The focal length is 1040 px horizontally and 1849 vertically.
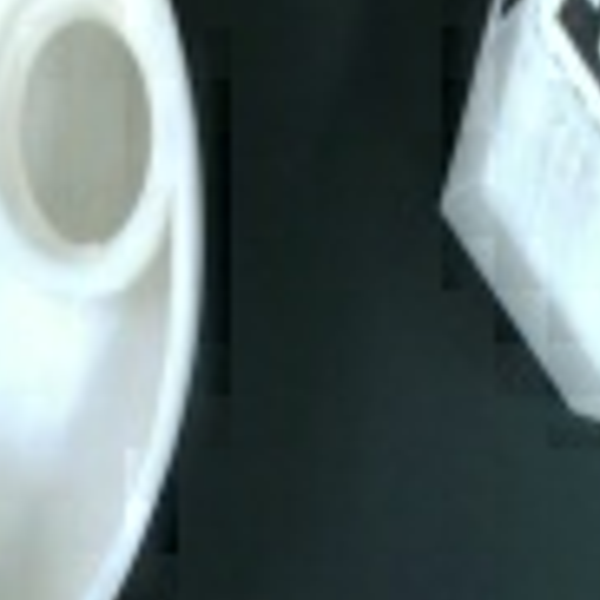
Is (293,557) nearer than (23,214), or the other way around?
(23,214)

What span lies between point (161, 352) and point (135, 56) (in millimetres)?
32

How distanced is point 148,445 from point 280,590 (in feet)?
0.13

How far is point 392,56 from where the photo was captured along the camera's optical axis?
0.659 ft

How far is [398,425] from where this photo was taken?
201 millimetres

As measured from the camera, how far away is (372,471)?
0.658ft

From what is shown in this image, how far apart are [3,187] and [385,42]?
72 millimetres

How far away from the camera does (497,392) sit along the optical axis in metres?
0.20

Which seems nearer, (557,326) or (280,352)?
(557,326)

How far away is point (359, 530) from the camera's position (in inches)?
7.89

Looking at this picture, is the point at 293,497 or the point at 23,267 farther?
the point at 293,497

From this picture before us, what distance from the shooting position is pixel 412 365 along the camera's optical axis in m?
0.20

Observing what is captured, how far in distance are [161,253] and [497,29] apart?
0.07 m

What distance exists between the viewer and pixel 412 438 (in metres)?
0.20

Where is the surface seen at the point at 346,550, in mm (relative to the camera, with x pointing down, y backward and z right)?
(27, -200, 9)

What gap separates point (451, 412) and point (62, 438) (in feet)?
0.24

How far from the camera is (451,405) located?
20.1cm

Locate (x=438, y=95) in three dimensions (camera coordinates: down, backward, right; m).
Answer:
(-0.022, -0.201, 0.027)

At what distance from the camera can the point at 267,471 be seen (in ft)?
0.66

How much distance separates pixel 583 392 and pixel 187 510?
0.07 metres

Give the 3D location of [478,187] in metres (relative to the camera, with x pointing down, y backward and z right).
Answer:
(-0.010, -0.170, 0.029)
